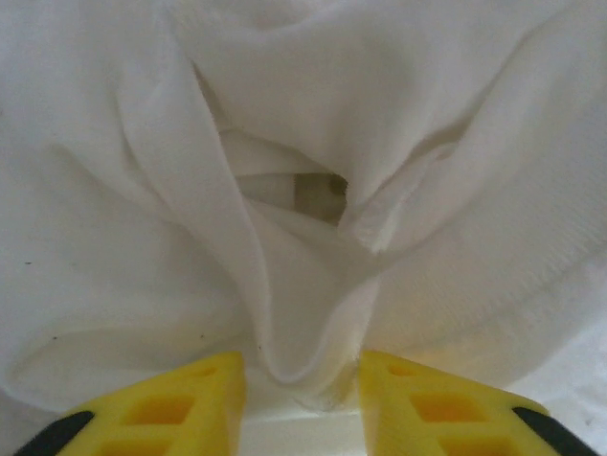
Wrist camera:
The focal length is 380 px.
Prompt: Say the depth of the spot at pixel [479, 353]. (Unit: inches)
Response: 3.7

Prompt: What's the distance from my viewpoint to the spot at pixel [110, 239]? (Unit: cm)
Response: 10.0

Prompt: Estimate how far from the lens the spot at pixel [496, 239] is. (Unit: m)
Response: 0.097

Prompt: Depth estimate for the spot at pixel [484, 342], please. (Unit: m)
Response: 0.094

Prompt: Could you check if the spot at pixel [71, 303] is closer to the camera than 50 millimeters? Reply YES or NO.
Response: NO

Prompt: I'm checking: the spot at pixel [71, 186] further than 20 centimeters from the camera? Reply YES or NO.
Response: NO

